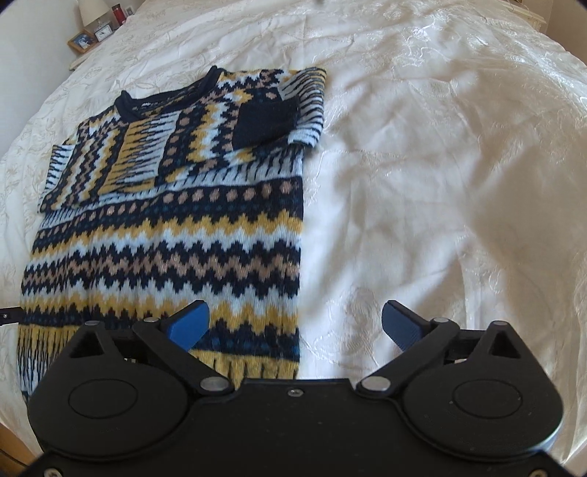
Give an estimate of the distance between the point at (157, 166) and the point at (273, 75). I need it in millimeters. The distance is about 187 mm.
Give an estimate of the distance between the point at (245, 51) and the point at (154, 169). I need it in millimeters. The distance is about 257 mm.
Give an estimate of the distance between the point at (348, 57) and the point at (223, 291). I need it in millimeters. The distance is about 335 mm.
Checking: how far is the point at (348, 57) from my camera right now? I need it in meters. Approximately 0.309 m.
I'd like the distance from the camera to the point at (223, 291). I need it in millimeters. Close to 188 mm.
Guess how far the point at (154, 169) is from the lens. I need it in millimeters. Close to 264 mm.
